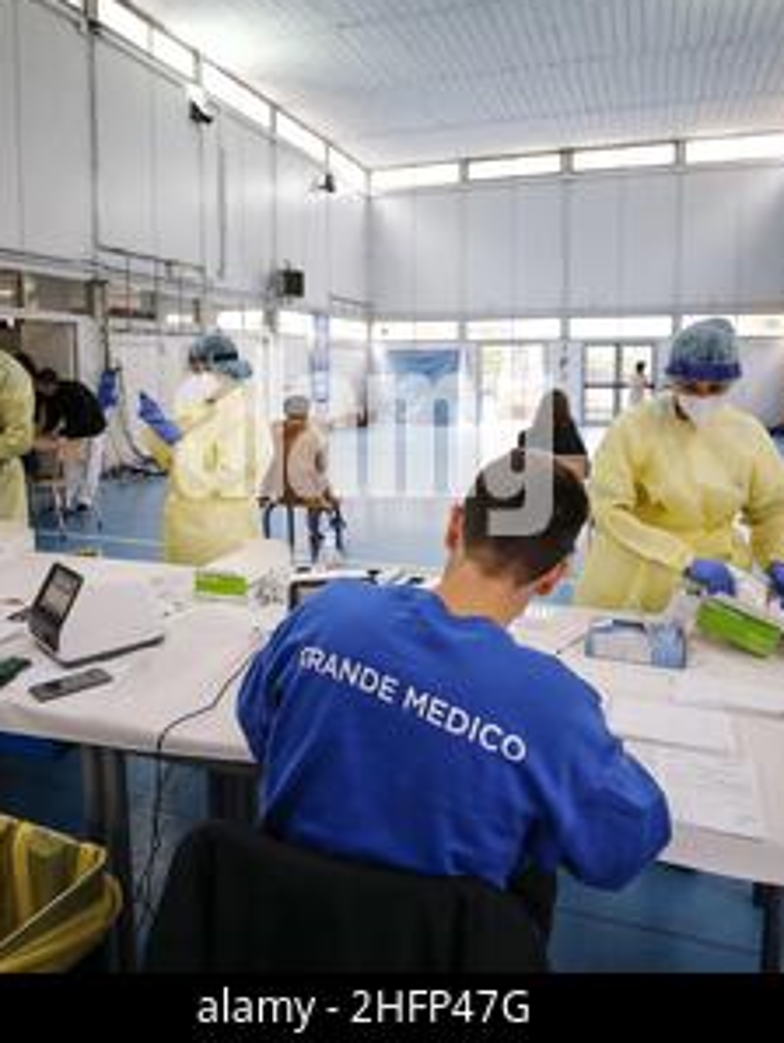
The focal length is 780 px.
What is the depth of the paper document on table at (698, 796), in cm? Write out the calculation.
Endpoints: (631, 750), (756, 770)
Actual span ~ 22.2 cm
Span in pixels = sqrt((756 - 631)**2 + (770 - 750)**2) = 127 px
Distance = focal length * actual span / span in pixels = 780 * 22.2 / 127 = 136.3 cm
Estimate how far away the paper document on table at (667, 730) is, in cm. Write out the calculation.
Endpoints: (606, 714), (734, 736)
Actual span ~ 26.6 cm
Span in pixels = sqrt((734 - 606)**2 + (736 - 714)**2) = 130 px
Distance = focal length * actual span / span in pixels = 780 * 26.6 / 130 = 159.6 cm
